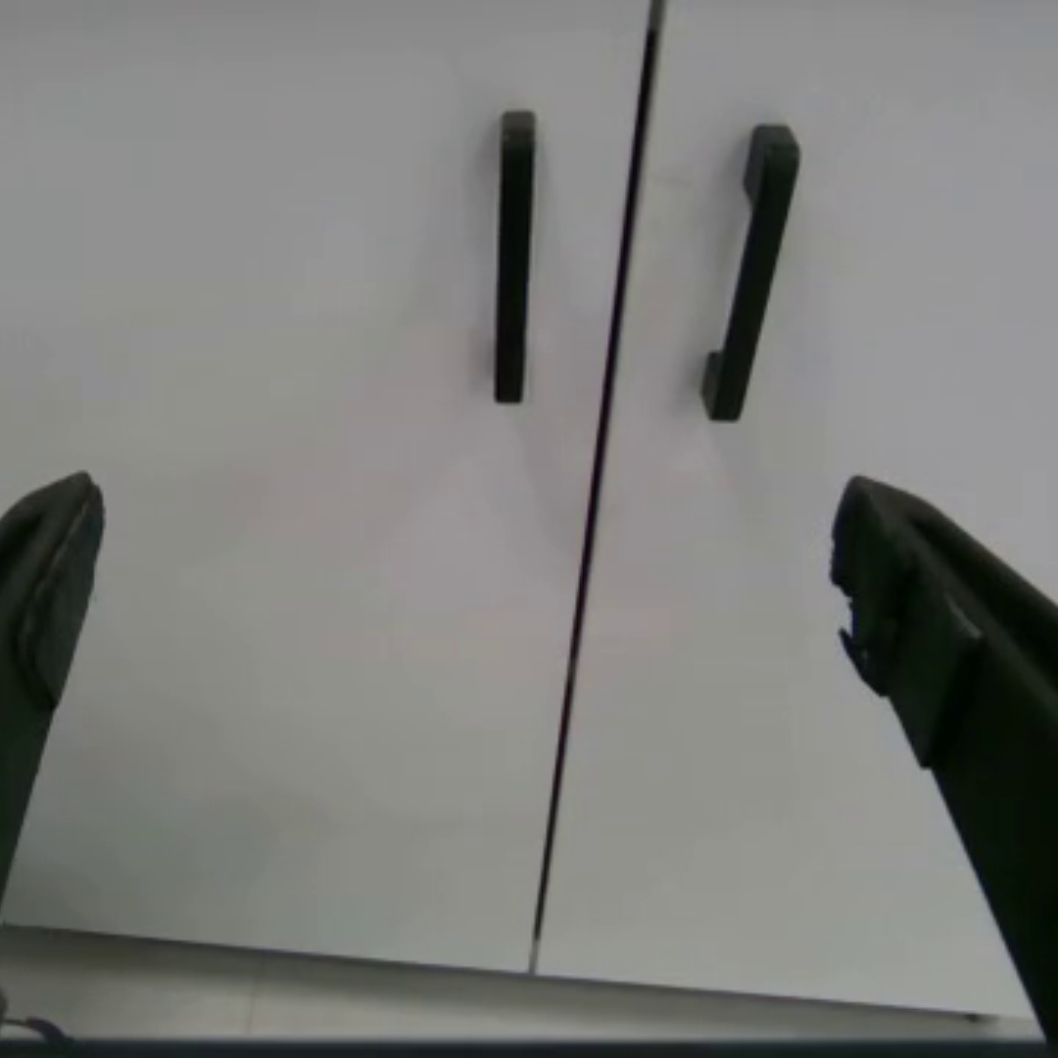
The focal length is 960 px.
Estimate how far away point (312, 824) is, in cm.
62.4
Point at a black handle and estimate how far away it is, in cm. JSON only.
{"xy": [774, 160], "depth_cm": 32.5}
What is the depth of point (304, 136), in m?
0.345
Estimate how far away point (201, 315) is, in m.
0.393
